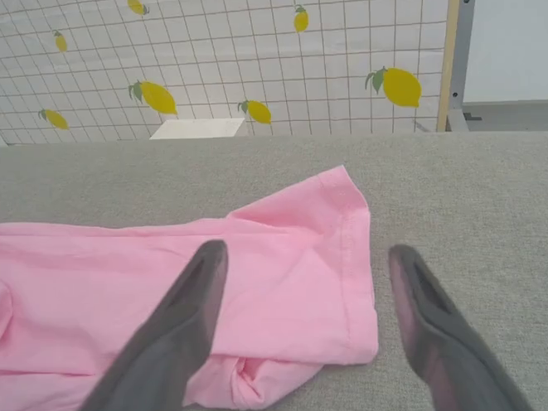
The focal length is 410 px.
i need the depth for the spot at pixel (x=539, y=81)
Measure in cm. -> 89.1
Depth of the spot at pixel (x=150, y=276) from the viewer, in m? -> 0.269
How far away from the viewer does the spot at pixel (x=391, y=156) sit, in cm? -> 36.8
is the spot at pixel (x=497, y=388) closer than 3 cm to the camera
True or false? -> False
